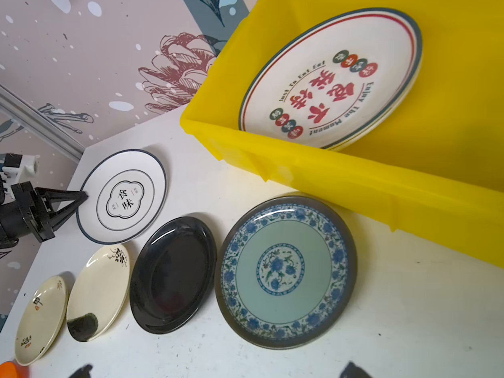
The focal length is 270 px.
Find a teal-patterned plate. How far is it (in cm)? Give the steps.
Location: (286, 272)
Endpoints: (266, 347), (306, 197)
Span in the image = sqrt((306 - 266)^2 + (347 - 197)^2) = 155 px
True span ≈ 14.7 cm
Distance from the camera = focal length * true span / span in the image = 270 * 14.7 / 155 = 25.6 cm
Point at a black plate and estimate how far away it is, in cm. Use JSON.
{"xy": [171, 282], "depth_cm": 37.0}
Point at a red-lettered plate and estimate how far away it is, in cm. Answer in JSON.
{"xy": [337, 80], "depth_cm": 31.2}
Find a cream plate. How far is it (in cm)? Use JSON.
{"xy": [40, 326], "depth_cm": 51.9}
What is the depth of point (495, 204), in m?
0.13
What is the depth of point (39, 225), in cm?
45.2
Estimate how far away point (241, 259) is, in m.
0.32
